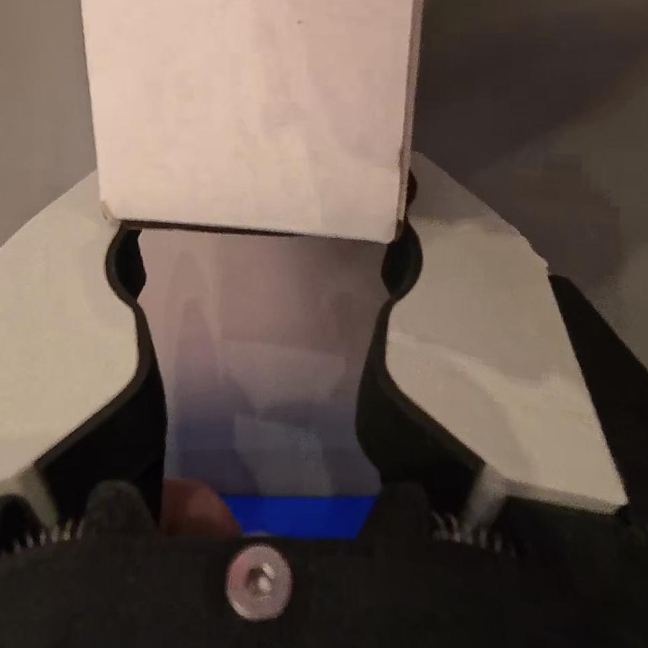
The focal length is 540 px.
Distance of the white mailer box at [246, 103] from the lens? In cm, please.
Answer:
8
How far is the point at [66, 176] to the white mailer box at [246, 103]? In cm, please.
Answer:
14
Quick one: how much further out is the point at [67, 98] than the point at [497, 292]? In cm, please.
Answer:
9
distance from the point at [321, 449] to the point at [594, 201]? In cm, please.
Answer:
14
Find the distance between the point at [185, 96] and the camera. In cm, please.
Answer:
8
